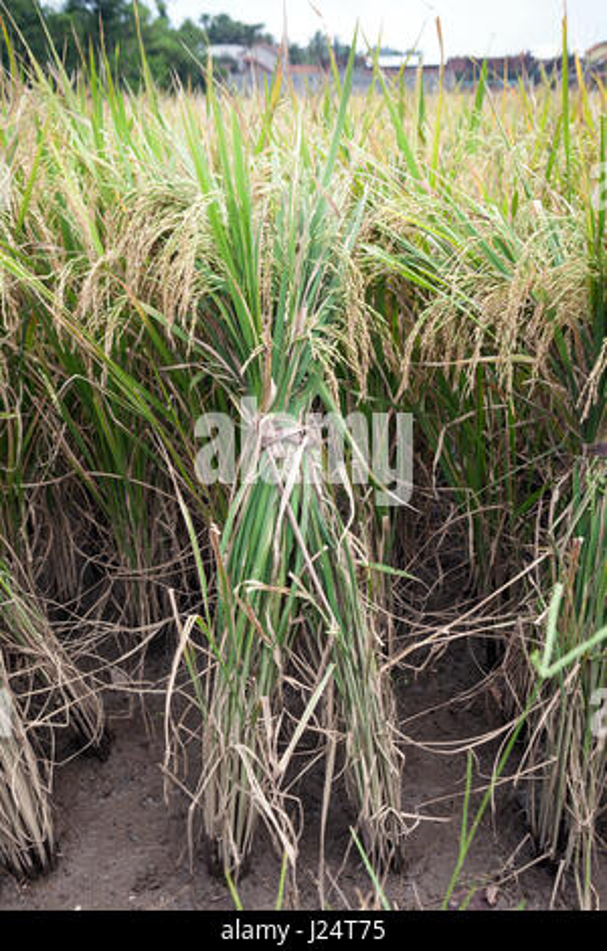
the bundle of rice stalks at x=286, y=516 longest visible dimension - 3.1 ft
